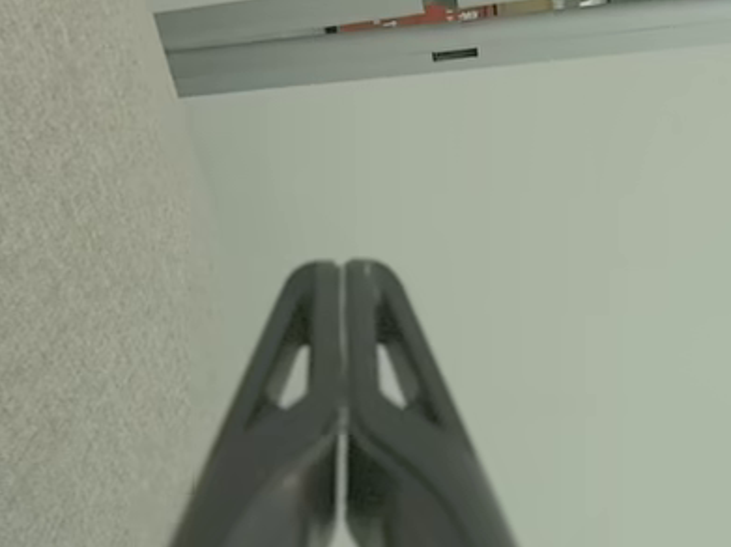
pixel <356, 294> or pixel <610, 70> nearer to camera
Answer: Pixel <356, 294>.
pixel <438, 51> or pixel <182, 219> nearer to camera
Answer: Pixel <182, 219>.
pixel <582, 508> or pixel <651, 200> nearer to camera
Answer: Pixel <651, 200>.
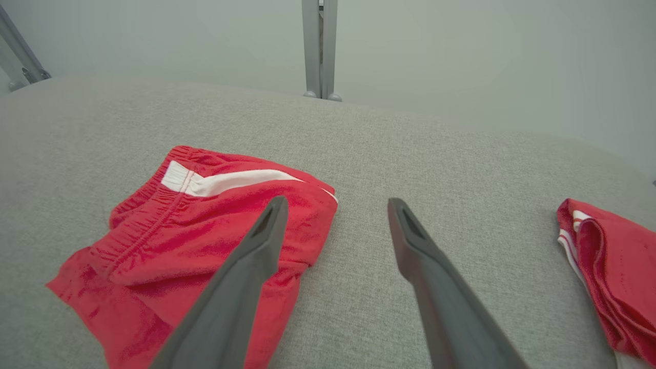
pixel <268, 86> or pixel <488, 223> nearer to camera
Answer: Pixel <488, 223>.
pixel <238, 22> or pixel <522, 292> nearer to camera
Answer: Pixel <522, 292>.
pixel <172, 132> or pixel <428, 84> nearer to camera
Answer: Pixel <172, 132>.
